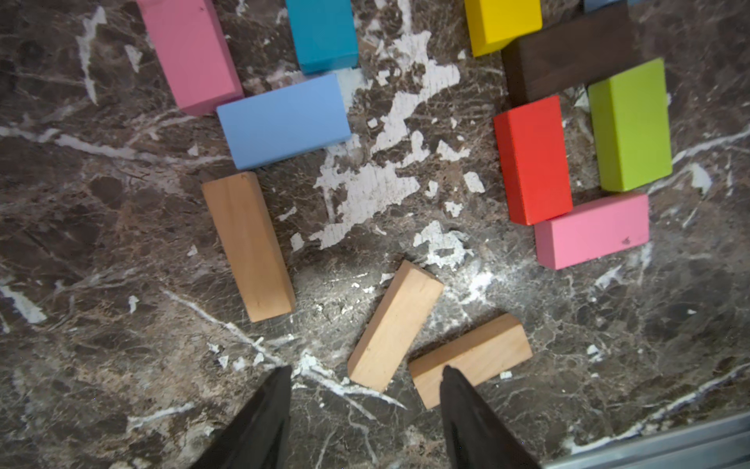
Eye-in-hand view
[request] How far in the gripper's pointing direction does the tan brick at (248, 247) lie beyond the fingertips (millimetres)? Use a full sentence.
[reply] The along-axis distance from the fingertips to the tan brick at (248, 247) works out to 59 millimetres.
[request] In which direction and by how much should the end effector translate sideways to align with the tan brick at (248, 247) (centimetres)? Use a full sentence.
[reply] The side-to-side move that centers the gripper on the tan brick at (248, 247) is 6.3 centimetres left.
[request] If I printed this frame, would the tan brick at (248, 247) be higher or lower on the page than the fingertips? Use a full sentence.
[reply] The tan brick at (248, 247) is higher in the frame.
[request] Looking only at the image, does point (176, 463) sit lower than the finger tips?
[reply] Yes.
